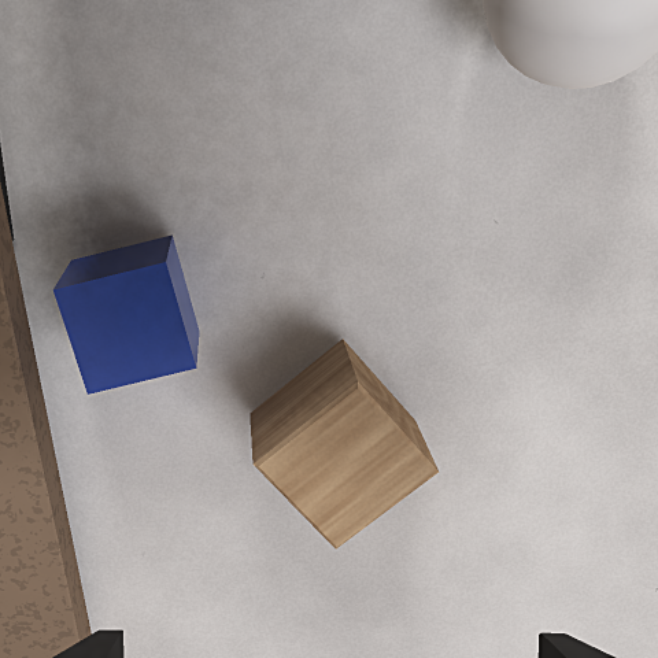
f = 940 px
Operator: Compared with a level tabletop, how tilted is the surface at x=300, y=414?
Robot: 90 deg
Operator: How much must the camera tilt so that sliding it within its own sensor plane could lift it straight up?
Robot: 70 deg
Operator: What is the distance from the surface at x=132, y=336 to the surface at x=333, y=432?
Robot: 5.0 cm
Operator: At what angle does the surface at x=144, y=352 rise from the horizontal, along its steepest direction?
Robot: 0 deg
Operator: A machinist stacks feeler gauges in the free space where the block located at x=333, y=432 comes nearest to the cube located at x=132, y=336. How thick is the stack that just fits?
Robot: 2.5 cm
